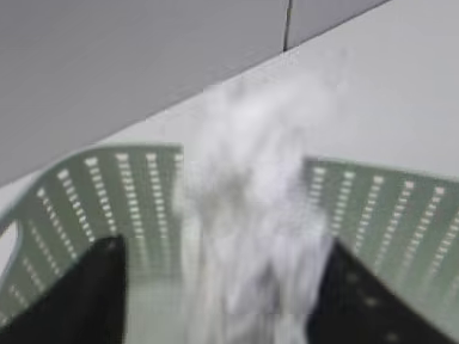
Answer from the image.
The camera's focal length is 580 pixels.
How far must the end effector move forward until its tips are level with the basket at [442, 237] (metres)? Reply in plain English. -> The axial distance from the jaws to the basket at [442, 237] is 0.099 metres.
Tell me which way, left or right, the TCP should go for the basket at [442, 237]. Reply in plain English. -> To bring the tool in line with the basket at [442, 237], nudge it right.
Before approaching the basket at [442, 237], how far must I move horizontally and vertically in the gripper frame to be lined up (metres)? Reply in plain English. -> To center the basket at [442, 237] on the tool axis, the gripper moves 0.089 metres right and 0.049 metres down.
